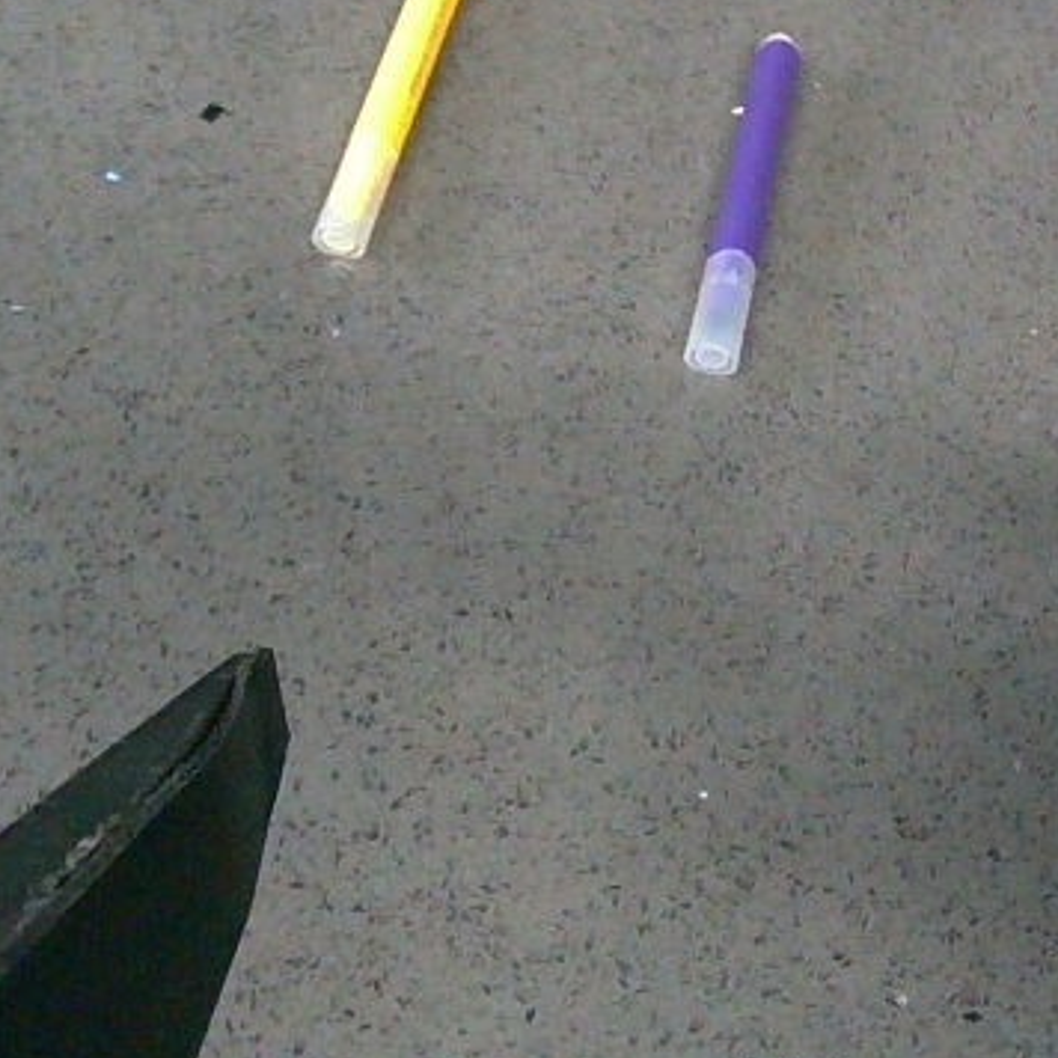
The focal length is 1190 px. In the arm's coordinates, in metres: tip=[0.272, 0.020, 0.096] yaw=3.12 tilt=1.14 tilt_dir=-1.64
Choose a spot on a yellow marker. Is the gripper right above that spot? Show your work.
Yellow marker: at (381, 129)
Spot straight below the gripper: (564, 1040)
Error right in the image ~ -0.068 m
Error up in the image ~ 0.242 m
Image right, in the arm's axes = (cos(yaw), sin(yaw)) = (cos(3.12), sin(3.12)) = (-1.000, 0.022)
Image up, in the arm's axes = (-sin(yaw), cos(yaw)) = (-0.022, -1.000)
Move = error right * image right + error up * image up = -0.068 * (-1.000, 0.022) + 0.242 * (-0.022, -1.000) = (0.063, -0.243) m
New position = tip + move = (0.272, 0.020) + (0.063, -0.243) = (0.335, -0.223) m
Distance to move = sqrt(0.063**2 + (-0.243)**2) = 0.251 m
Lined up (within 0.02 m)? 0.251 >= 0.02, so no
